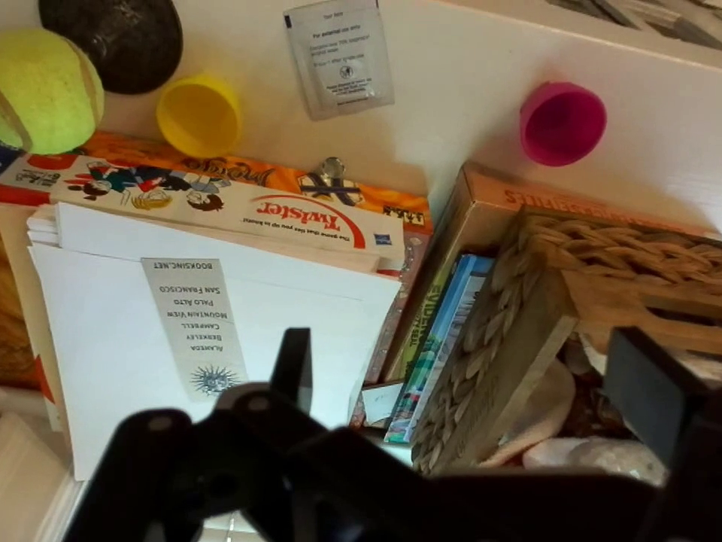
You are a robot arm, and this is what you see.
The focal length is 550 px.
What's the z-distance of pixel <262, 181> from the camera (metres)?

Roughly 0.423 metres from the viewpoint.

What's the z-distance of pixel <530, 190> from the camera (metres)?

Roughly 0.435 metres from the viewpoint.

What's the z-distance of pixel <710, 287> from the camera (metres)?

Roughly 0.349 metres from the viewpoint.

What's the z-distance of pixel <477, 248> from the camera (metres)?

Roughly 0.435 metres from the viewpoint.

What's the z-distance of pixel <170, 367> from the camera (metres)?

Roughly 0.429 metres from the viewpoint.

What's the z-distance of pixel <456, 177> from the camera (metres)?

Roughly 0.455 metres from the viewpoint.

